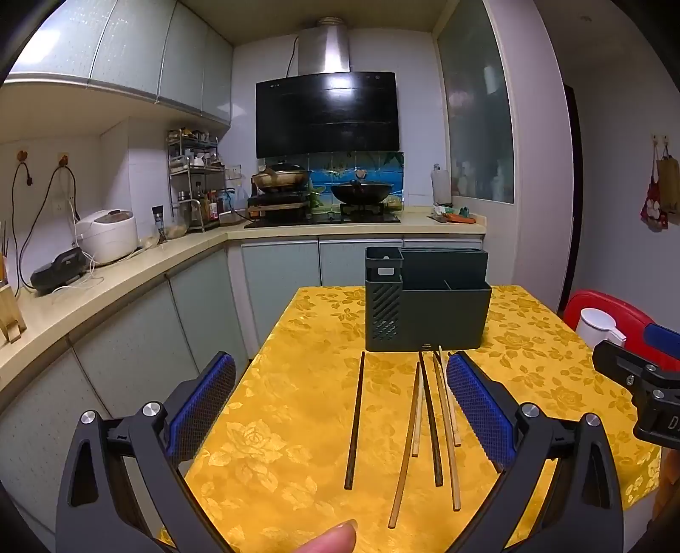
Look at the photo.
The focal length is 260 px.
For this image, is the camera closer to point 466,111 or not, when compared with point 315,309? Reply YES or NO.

NO

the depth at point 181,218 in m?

1.219 metres from the camera.

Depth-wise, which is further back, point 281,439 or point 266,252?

Point 266,252 is the farther one.

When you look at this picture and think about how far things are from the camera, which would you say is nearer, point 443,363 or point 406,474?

That would be point 406,474.

